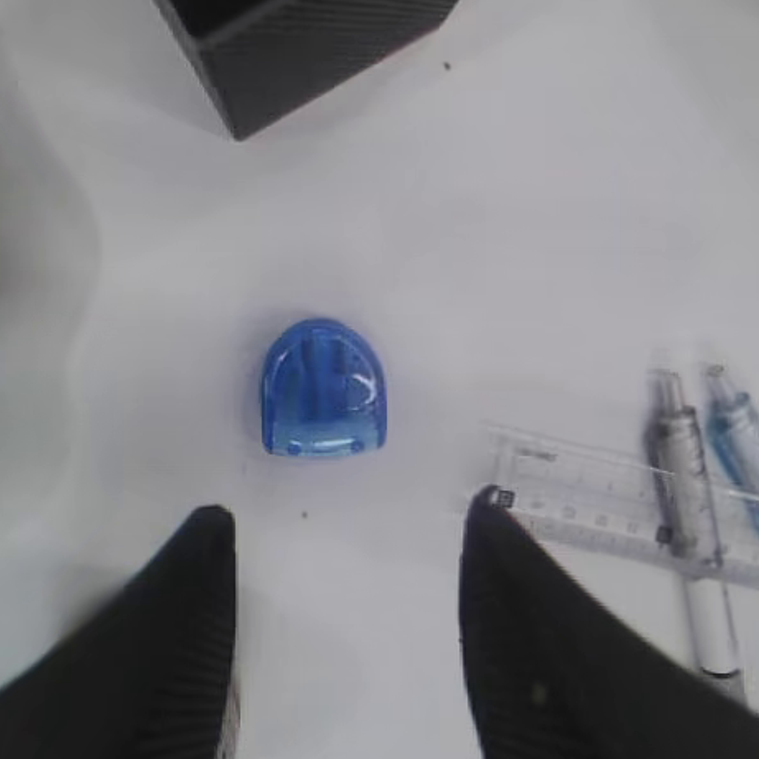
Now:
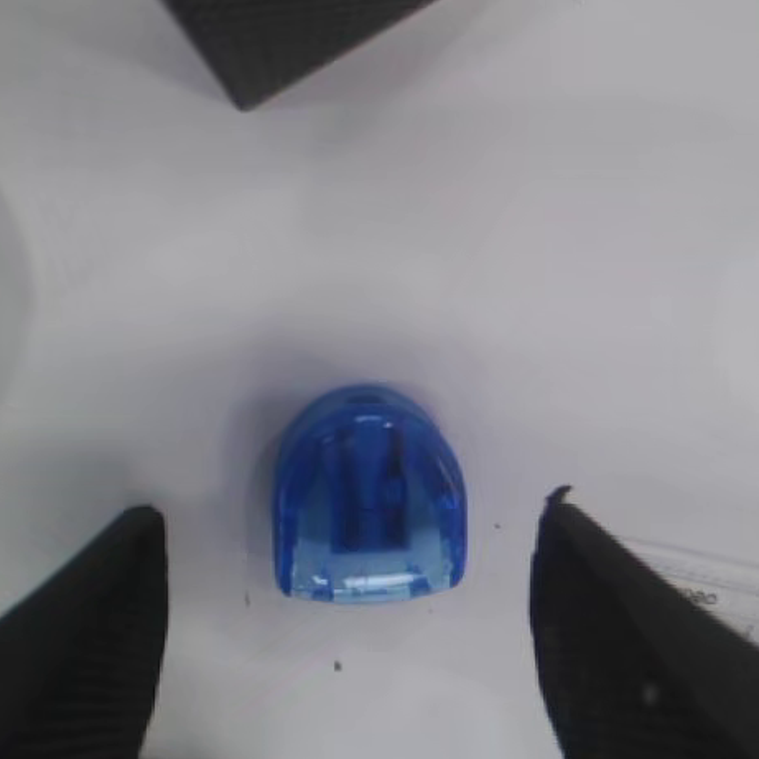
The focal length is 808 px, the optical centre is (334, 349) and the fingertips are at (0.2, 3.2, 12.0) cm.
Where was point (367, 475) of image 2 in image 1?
[321, 371]
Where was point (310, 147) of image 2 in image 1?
[280, 166]
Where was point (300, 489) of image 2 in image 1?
[277, 382]
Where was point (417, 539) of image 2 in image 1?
[355, 415]
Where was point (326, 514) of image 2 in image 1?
[295, 398]
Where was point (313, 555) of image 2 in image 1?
[287, 426]
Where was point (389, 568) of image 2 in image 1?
[337, 435]
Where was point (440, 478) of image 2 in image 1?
[369, 375]
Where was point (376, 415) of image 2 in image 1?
[326, 331]
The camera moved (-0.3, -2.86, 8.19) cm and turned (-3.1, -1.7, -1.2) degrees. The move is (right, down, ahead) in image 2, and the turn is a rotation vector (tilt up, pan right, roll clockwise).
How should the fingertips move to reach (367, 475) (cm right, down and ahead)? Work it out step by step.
Same point in image 1: (321, 371)
Lens distortion: small
With the camera's turn undone = (321, 371) rotated by (3.1, 1.7, 1.2) degrees = (345, 327)
Shift in y = 327 - 475 = -148 px
Pixels from centre = 327 - 349 = -22 px
Depth = (focal length * move down - pixels from centre * move ahead) / shift = (808 * (-2.86) - (-22) * 8.19) / (-148) = (-2310.88 - (-180.18)) / (-148) = -2130.7 / (-148) = 14.4 cm
Right of the camera = (x - centre x) * depth / focal length = (367 - 334) * 14.4 / 808 = 0.6 cm
Down from the camera = (y - centre y) * depth / focal length = (475 - 349) * 14.4 / 808 = 2.2 cm
From the fingertips = (right, down, depth) - fingertips = (0.6, 2.2, 14.4) - (0.2, 3.2, 12.0) = (0.4, -1.0, 2.4) cm
Would closing now pinch that exact spot? no
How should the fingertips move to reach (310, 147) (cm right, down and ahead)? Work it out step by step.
Same point in image 1: (280, 166)
Lens distortion: small
With the camera's turn undone = (280, 166) rotated by (3.1, 1.7, 1.2) degrees = (308, 119)
Shift in y = 119 - 147 = -28 px
Pixels from centre = 119 - 349 = -230 px
Depth = (focal length * move down - pixels from centre * move ahead) / shift = (808 * (-2.86) - (-230) * 8.19) / (-28) = (-2310.88 - (-1883.7)) / (-28) = -427.18 / (-28) = 15.3 cm
Right of the camera = (x - centre x) * depth / focal length = (310 - 334) * 15.3 / 808 = -0.5 cm
Down from the camera = (y - centre y) * depth / focal length = (147 - 349) * 15.3 / 808 = -3.8 cm
From the fingertips = (right, down, depth) - fingertips = (-0.5, -3.8, 15.3) - (0.2, 3.2, 12.0) = (-0.7, -7.0, 3.3) cm
Would closing now pinch that exact spot? no
